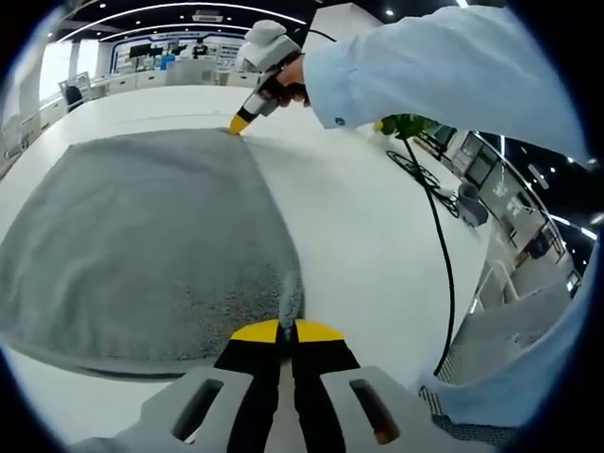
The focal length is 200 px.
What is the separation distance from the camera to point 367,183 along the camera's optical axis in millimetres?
329

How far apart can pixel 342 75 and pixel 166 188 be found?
0.686ft

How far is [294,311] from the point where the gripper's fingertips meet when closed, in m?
0.005

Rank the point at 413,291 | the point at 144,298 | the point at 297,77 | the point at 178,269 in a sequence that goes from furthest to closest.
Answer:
the point at 297,77, the point at 413,291, the point at 178,269, the point at 144,298

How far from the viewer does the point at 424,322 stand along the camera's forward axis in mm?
155

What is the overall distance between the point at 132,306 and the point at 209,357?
0.059 m

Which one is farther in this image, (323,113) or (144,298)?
(323,113)

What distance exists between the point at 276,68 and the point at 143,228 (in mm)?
258

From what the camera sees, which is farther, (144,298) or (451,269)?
(451,269)

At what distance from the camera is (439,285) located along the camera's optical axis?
0.656ft

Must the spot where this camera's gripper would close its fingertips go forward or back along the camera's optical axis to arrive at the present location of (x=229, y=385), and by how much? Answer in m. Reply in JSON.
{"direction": "back", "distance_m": 0.074}

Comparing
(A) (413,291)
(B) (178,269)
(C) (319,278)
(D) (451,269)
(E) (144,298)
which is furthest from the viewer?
(D) (451,269)

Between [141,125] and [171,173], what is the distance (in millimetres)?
248

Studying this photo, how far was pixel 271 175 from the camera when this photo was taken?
24.9 centimetres

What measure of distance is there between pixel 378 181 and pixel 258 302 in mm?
329

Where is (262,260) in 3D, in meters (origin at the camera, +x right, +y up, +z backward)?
(-0.024, -0.022, -0.149)

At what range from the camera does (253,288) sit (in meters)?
0.131

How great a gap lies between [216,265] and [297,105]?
31.50 inches

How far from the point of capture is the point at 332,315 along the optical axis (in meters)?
0.138

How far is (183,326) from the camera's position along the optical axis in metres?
0.097

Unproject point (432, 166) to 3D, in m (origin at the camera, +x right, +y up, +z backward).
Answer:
(0.729, 0.340, -0.838)

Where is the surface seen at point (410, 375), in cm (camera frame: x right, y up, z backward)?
(9.5, -11.9, -11.2)

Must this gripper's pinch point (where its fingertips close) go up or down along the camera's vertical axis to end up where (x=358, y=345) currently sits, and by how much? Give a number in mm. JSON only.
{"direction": "down", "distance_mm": 34}

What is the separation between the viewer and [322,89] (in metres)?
0.170

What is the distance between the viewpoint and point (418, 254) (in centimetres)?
23.0

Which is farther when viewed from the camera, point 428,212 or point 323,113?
point 428,212

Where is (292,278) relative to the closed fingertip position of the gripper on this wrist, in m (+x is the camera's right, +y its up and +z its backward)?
(0.000, 0.015, -0.022)
